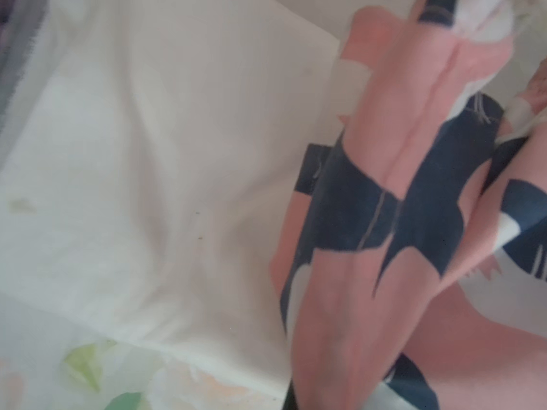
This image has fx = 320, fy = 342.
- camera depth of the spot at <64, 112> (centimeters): 21.6
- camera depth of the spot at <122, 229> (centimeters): 22.4
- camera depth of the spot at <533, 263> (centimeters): 12.2
